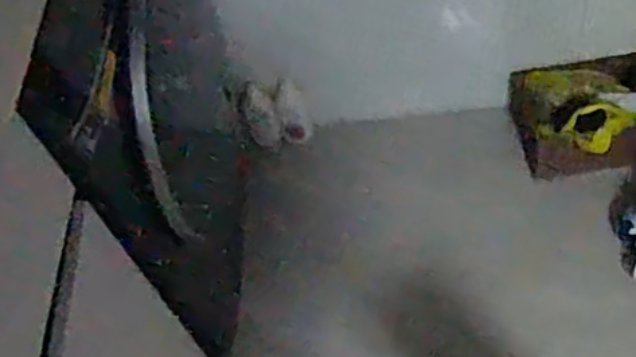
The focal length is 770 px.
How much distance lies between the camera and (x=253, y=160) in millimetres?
1853

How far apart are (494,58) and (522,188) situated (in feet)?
1.007

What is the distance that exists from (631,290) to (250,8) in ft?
3.268

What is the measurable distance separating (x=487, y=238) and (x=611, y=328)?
345 millimetres

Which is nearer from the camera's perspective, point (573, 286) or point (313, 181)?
point (573, 286)

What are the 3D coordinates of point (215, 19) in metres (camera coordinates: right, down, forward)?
(-0.213, -0.338, 1.676)

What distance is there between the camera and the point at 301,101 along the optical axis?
6.028ft

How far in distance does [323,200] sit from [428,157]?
277 millimetres

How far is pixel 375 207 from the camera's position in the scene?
1.882 metres

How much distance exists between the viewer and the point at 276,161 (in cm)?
187.1

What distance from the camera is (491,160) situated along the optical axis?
177.8cm

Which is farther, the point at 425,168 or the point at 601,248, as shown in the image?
the point at 425,168

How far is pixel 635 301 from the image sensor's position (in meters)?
1.529

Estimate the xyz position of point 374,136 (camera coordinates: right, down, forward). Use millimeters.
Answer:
(138, -103, 1880)

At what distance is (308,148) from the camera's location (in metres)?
1.879

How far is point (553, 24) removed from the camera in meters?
1.643

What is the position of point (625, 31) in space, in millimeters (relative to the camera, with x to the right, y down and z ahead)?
(681, -327, 1640)

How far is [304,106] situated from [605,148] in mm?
699

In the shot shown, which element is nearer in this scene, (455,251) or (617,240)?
(617,240)

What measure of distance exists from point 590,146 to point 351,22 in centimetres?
59.7

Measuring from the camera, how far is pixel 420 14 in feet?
5.589
